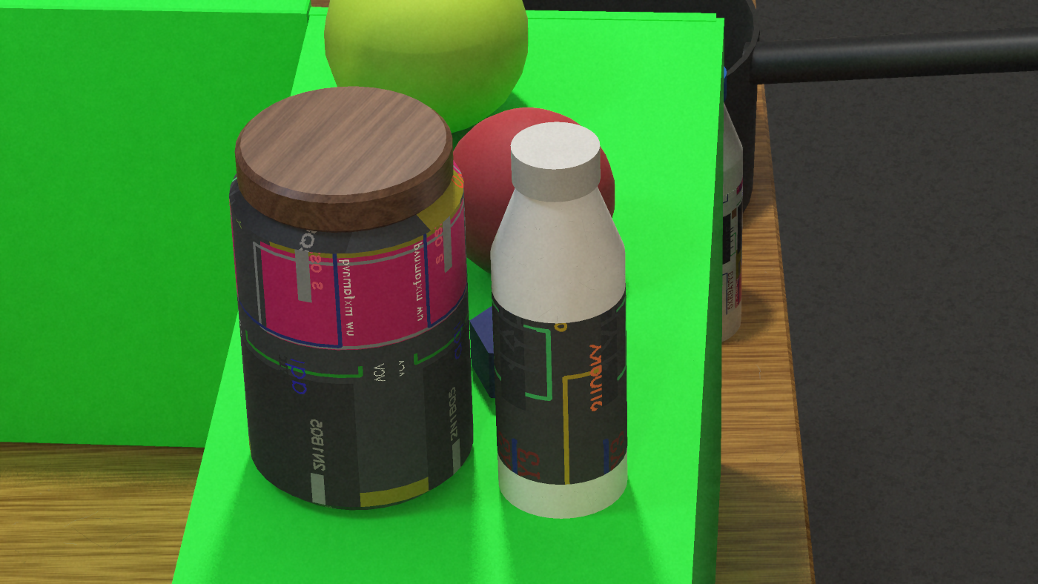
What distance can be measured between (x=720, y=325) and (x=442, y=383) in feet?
1.22

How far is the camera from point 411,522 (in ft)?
4.25

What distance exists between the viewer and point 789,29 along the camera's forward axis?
3377 millimetres

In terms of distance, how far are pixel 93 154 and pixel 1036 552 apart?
1.25 m

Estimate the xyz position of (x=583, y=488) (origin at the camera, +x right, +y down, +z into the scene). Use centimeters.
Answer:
(2.2, 6.9, 128.9)

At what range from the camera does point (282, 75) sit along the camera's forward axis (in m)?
1.62

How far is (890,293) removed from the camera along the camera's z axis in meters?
3.02

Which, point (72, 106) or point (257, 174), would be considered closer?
point (257, 174)

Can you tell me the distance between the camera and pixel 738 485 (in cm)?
170.5

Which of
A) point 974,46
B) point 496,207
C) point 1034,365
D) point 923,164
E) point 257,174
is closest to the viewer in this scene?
point 257,174

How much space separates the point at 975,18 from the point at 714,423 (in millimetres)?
1881

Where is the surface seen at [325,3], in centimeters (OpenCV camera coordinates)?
(-10.9, -16.4, 208.8)

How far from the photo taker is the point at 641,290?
141.3 cm

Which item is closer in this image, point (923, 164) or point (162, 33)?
point (162, 33)

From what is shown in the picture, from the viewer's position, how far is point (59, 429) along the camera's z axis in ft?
5.70

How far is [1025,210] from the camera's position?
311.5 cm

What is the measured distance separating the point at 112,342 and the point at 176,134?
121 millimetres
